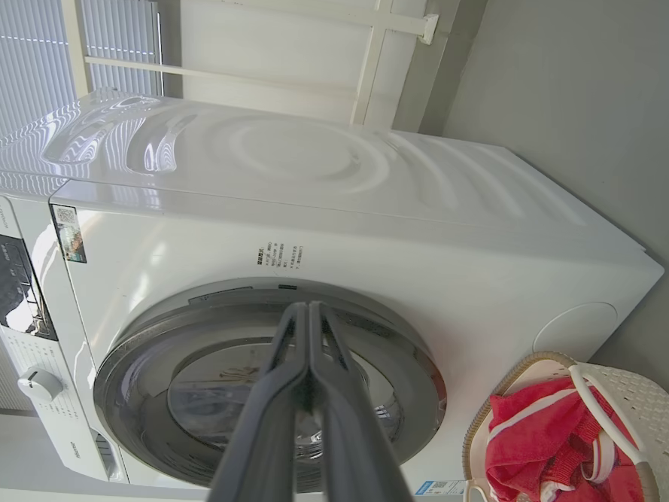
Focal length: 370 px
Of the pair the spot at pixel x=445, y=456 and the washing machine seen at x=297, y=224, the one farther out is the spot at pixel x=445, y=456.
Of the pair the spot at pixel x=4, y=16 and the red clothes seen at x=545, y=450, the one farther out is the spot at pixel x=4, y=16.
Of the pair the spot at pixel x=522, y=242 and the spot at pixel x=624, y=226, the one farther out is the spot at pixel x=624, y=226.
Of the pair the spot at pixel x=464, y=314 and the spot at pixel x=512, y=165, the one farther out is the spot at pixel x=512, y=165.
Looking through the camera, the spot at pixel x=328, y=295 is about 40.1cm away.
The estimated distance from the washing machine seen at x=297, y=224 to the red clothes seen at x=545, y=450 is 39.9cm.
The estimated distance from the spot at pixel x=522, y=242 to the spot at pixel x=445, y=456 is 43.7cm.
